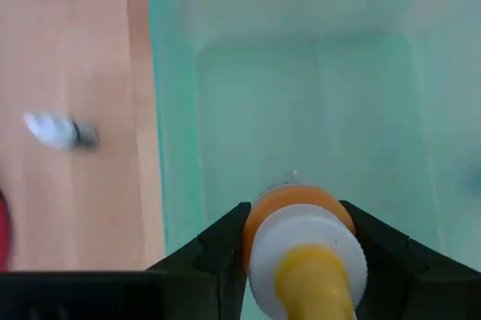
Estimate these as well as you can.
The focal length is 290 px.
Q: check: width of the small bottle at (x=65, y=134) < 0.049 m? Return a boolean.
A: true
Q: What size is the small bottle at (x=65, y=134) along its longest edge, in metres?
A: around 0.045 m
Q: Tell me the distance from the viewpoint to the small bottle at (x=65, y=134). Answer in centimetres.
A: around 17.9 cm
